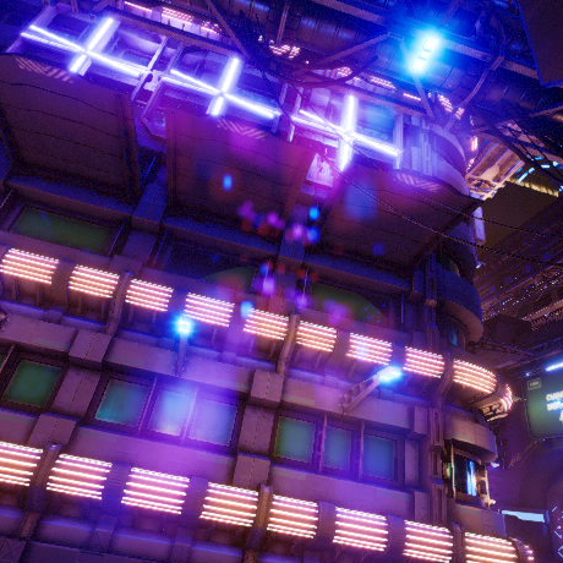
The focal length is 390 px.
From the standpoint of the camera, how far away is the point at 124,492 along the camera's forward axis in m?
9.38

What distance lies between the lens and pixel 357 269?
1406 cm

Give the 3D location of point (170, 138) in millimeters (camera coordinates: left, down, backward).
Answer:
(3039, -3959, -10544)

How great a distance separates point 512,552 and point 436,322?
6.74m

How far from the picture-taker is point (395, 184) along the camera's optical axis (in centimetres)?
1083

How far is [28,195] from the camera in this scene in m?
12.8

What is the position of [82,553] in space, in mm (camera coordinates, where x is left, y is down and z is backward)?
(4402, 5985, -9193)

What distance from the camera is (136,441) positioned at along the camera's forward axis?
33.9ft

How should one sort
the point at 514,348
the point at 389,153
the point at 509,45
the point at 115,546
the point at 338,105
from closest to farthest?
the point at 115,546 < the point at 509,45 < the point at 389,153 < the point at 338,105 < the point at 514,348

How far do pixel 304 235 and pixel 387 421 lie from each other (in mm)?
6599

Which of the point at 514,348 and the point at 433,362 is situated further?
the point at 514,348

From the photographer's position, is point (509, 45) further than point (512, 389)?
No

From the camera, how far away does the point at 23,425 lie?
9921 mm

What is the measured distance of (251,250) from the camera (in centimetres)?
1356

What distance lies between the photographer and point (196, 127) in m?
10.2

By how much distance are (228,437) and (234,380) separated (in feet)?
5.29

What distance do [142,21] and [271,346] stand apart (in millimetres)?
9493

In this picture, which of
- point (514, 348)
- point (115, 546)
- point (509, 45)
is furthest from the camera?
point (514, 348)

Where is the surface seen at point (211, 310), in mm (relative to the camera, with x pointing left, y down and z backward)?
(2062, 794, -11642)

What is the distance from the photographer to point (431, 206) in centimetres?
1144

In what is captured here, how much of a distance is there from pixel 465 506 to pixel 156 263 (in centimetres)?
1173

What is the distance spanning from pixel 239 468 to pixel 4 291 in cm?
836

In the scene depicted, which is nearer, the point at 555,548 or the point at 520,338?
the point at 555,548
